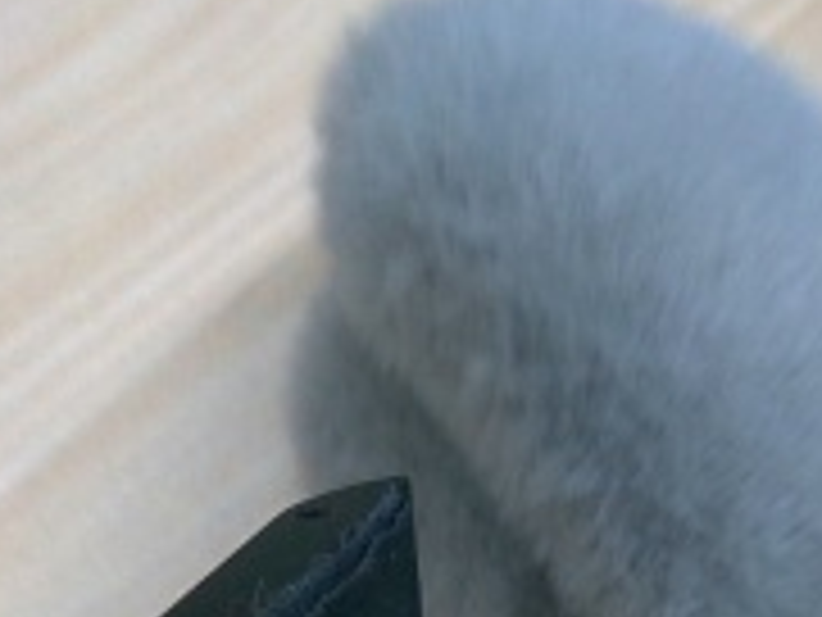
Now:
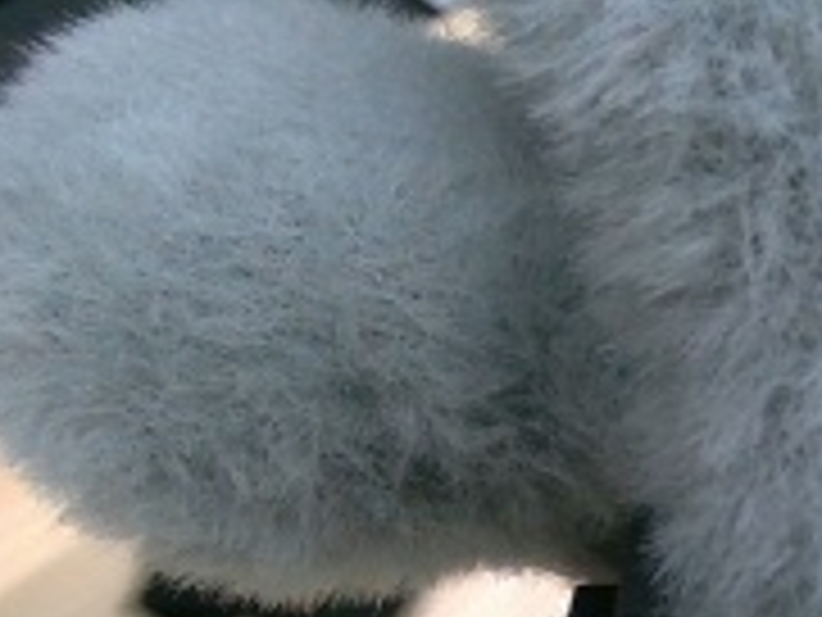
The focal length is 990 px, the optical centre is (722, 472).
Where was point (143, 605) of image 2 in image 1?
out of view
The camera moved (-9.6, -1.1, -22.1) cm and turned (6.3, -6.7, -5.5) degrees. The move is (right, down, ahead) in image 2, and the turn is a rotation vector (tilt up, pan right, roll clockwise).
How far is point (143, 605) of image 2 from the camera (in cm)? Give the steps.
Same point in image 1: out of view, so can't triangulate
Depth ≈ 32.9 cm
